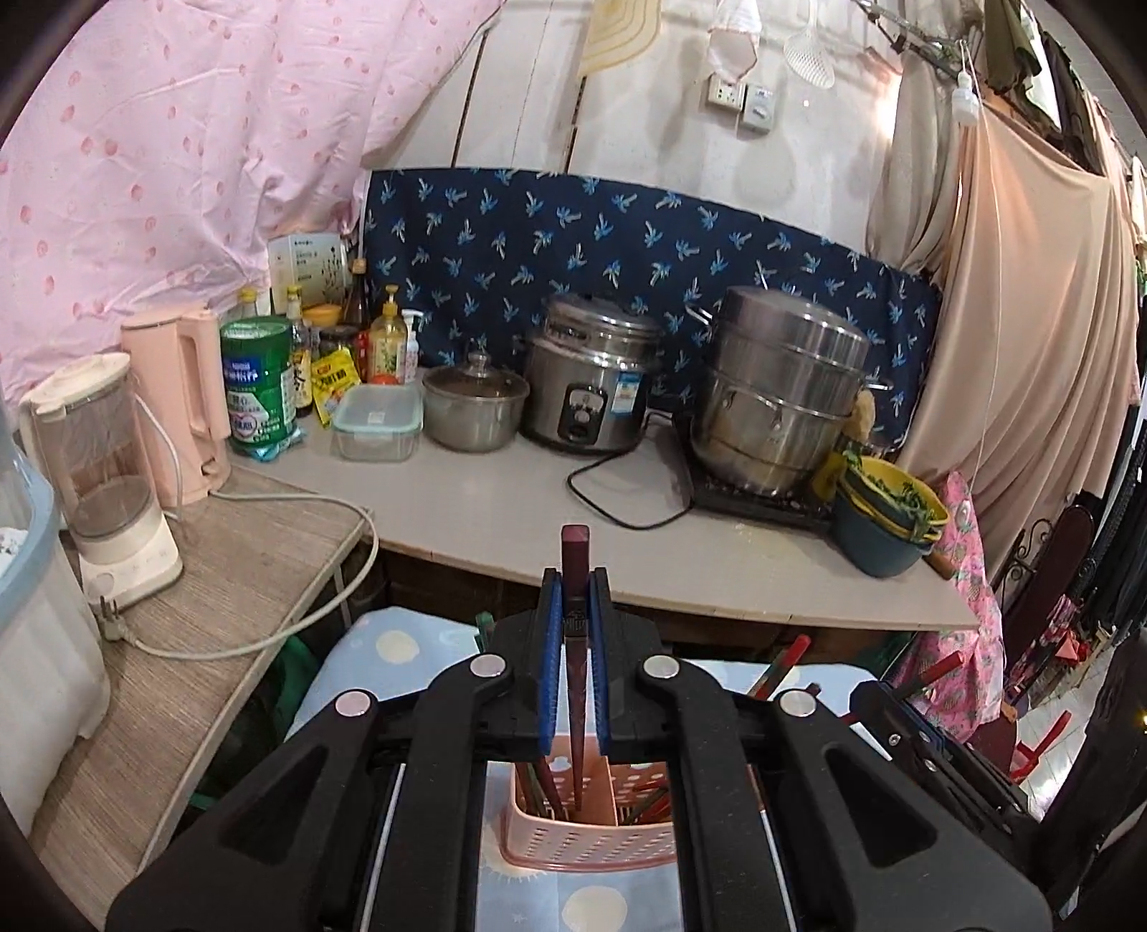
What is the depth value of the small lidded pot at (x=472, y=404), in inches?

~26.9 in

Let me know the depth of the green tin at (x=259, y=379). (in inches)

~20.4 in

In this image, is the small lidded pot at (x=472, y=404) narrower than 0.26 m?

Yes

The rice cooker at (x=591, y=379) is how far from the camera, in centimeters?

~71.9 cm

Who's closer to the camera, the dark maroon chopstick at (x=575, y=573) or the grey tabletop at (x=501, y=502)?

The dark maroon chopstick

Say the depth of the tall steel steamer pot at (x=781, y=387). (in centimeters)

~61.0 cm

